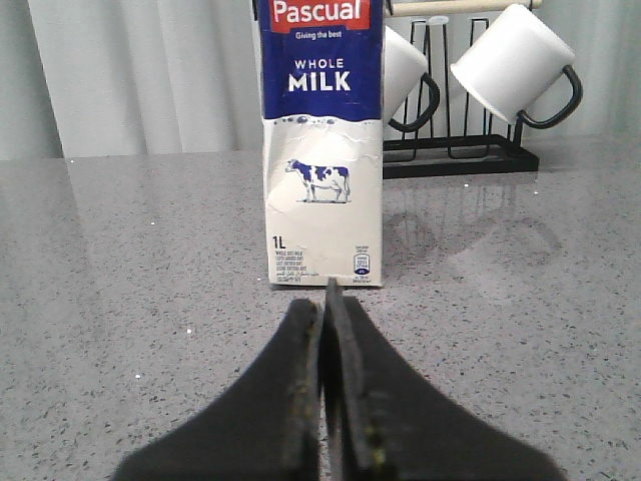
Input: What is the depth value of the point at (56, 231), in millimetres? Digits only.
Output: 451
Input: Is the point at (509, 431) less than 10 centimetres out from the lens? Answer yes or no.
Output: no
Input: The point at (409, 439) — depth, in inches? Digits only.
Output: 2.4
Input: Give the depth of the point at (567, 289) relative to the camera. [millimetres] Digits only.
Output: 311
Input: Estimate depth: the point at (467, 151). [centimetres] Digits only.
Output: 62.4
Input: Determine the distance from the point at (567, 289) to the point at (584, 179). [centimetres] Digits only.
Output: 24.0
